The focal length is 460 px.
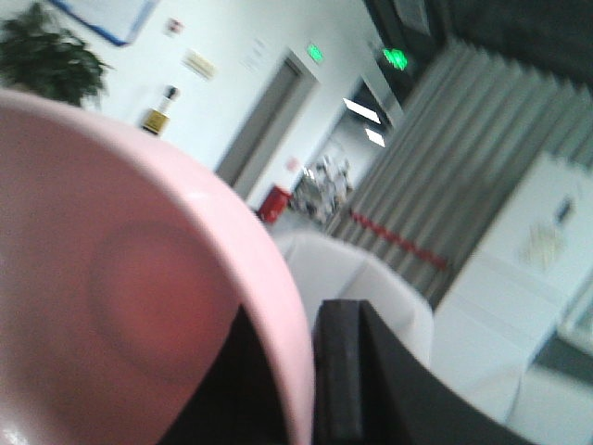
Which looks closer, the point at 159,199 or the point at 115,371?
the point at 159,199

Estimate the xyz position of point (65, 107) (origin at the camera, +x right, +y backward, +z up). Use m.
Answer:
(-0.049, -0.099, 0.023)

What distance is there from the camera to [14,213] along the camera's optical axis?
0.463 feet

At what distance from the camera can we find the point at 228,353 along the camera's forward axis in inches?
3.84

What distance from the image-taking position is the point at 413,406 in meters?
0.076

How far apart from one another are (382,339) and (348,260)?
0.941 metres

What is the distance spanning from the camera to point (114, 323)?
16.5cm

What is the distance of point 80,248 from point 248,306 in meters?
0.096

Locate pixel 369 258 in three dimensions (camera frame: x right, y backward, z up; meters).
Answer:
(0.174, -1.054, -0.107)

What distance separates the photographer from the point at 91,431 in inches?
6.08

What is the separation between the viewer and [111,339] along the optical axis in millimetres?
166

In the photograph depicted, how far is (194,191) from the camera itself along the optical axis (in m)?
0.093

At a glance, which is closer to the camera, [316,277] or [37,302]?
[37,302]

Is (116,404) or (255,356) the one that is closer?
(255,356)

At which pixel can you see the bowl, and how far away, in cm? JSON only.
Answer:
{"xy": [120, 278], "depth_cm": 16.2}

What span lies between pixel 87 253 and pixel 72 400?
50 millimetres

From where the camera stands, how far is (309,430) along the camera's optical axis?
0.086 m
